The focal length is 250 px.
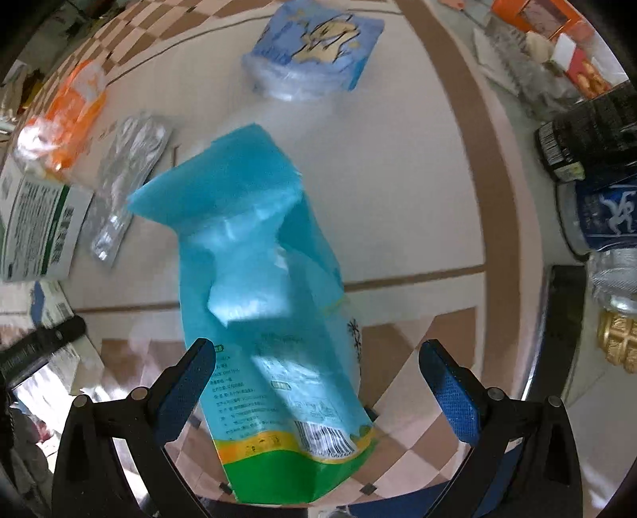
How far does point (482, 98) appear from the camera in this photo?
11.4cm

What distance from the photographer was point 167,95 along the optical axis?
0.389 ft

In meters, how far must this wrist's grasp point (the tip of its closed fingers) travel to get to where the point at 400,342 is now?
0.04

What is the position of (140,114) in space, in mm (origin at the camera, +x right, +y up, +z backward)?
(-128, 114, -117)

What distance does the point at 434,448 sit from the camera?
0.412 feet

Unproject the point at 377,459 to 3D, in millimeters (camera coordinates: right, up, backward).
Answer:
(42, -129, -127)

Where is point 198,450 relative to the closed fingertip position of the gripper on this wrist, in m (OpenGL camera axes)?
(-0.088, -0.096, 0.000)

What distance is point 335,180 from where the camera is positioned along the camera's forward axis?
119 mm

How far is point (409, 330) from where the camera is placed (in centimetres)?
12.1

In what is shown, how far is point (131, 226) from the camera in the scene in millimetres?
122

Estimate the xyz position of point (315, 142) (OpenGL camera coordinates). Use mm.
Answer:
(0, 68, -119)

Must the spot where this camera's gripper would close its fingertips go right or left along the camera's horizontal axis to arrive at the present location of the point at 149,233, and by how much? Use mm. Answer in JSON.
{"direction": "left", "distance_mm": 102}

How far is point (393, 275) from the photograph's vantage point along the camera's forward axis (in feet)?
0.40

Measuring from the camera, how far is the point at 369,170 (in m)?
0.12

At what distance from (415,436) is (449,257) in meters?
0.12

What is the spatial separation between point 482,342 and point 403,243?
8.2 centimetres

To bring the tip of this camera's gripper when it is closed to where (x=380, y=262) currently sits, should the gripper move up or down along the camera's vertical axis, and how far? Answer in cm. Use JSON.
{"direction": "up", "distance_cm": 4.0}

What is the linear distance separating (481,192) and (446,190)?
0.091 feet

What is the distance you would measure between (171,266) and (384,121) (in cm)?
14.8

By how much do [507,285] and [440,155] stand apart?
91 mm

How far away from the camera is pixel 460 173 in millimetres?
119

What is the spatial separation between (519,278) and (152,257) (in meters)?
0.23
